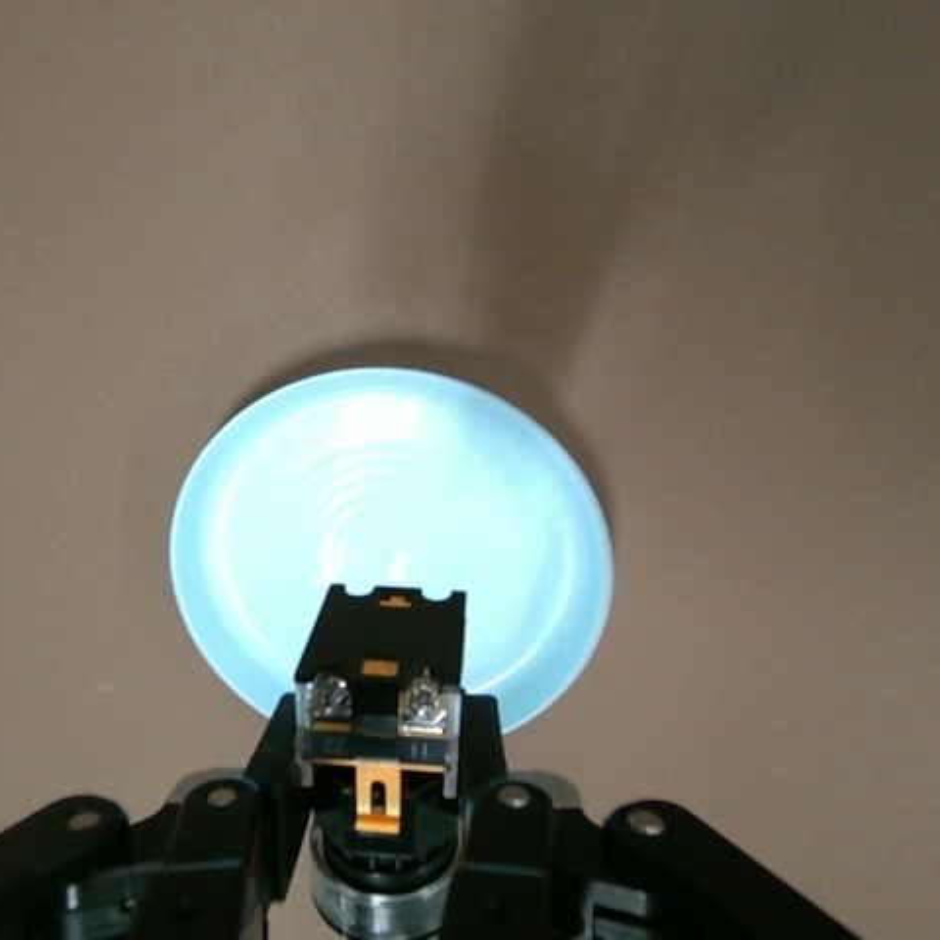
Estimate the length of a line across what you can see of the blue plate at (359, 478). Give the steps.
Physical size ≈ 18.2 cm
Edges: (173, 531), (611, 559)
Size in the image = √((611 - 173)² + (559 - 531)²) = 439 px
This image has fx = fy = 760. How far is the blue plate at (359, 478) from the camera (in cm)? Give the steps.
Distance = focal length × physical size / size in the image = 760 × 18.2 / 439 = 31.5 cm
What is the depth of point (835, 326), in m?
0.284
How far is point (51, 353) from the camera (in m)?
0.306
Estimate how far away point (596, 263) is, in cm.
28.1
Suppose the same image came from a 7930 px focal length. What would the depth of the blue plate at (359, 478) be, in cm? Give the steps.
Distance = focal length × physical size / size in the image = 7930 × 18.2 / 439 = 328.8 cm
